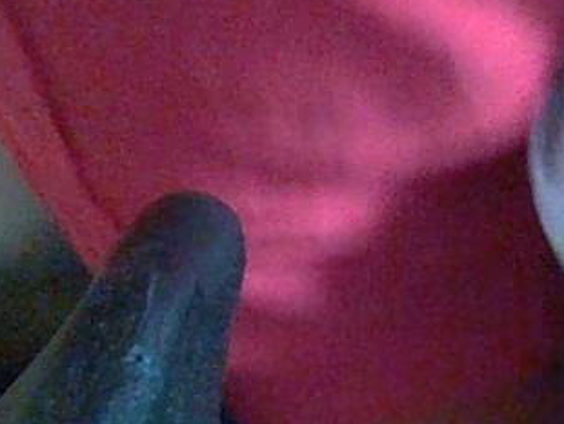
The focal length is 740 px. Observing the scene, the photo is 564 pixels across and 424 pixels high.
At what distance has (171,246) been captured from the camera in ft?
0.268

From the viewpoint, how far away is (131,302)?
7.2cm

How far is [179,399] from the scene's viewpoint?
0.233 feet

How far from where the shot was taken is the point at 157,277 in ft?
0.248

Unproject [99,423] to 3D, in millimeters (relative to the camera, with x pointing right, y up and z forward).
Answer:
(-15, -17, 62)

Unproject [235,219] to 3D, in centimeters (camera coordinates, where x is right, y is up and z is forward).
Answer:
(-0.6, -0.1, 10.2)

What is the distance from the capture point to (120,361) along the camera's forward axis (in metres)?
0.066

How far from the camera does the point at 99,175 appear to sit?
9.97 inches

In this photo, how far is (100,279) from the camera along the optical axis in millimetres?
80

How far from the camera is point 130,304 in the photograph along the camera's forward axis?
0.072 m

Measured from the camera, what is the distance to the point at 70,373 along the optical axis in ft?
0.213
